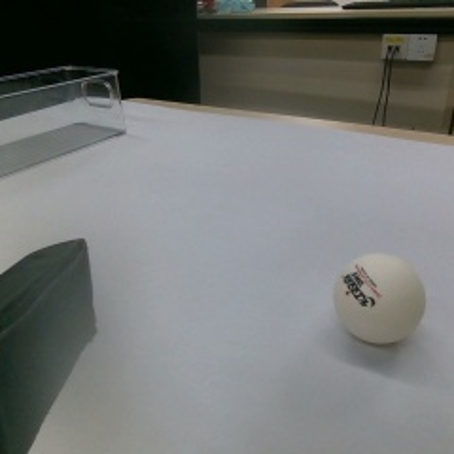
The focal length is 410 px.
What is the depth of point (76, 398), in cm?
17.2
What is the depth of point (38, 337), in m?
0.069
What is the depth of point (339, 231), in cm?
27.6
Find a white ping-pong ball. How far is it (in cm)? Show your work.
Pixel: (379, 290)
Edge pixels: (348, 266), (412, 330)
Apparent size = sqrt((412 - 348)^2 + (330 - 266)^2) = 91 px
True size ≈ 3.8 cm
Distance = focal length * true size / apparent size = 410 * 3.8 / 91 = 17.1 cm
